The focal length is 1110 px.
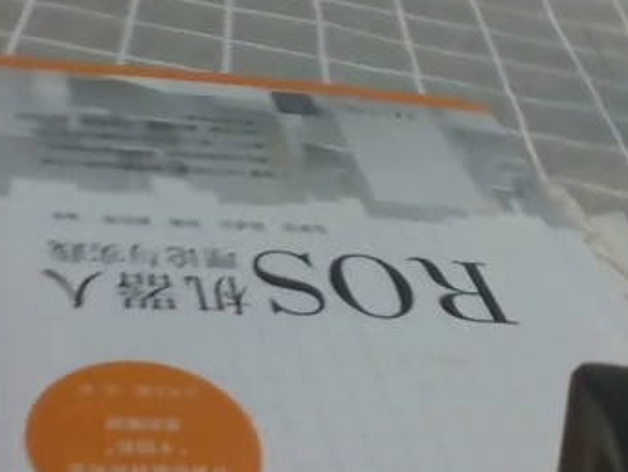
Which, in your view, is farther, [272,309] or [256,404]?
[272,309]

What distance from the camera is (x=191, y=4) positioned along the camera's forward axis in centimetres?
57.7

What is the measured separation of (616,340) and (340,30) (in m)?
0.314

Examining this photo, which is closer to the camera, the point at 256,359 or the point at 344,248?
the point at 256,359

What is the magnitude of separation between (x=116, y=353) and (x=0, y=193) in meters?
0.072

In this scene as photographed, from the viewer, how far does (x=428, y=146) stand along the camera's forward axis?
0.386 metres

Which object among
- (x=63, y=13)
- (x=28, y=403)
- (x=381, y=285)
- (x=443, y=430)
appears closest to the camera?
(x=28, y=403)

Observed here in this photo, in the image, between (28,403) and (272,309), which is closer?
(28,403)

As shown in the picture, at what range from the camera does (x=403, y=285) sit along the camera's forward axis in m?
0.313

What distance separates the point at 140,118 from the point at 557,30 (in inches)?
14.62

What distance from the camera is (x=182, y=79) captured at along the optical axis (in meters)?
0.385

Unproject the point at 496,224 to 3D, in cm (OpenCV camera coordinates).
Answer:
(5.7, -0.4, 35.3)

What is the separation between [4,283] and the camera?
0.275m

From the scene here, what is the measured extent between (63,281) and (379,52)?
332 millimetres

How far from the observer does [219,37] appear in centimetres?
55.2

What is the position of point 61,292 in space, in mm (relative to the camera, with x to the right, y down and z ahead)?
(-64, 14, 277)

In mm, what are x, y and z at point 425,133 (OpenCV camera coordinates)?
(39, -36, 393)

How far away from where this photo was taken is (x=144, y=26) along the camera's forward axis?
21.40 inches

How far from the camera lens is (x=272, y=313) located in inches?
11.39

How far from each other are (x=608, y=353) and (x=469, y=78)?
0.944 ft

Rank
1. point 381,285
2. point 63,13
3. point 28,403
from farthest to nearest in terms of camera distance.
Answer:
point 63,13 > point 381,285 > point 28,403

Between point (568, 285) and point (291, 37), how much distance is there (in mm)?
277

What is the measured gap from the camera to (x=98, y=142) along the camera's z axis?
1.113ft
